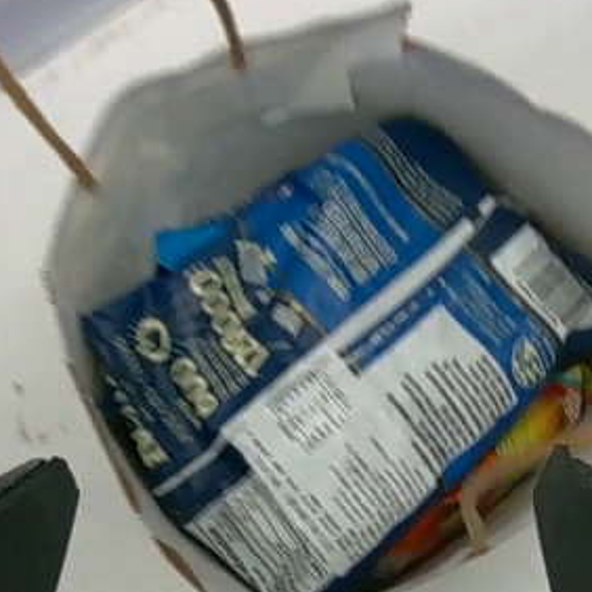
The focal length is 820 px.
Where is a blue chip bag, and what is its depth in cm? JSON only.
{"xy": [330, 345], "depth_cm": 30.1}
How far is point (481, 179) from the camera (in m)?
0.334
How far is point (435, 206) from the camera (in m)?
0.321
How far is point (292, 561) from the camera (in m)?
0.290
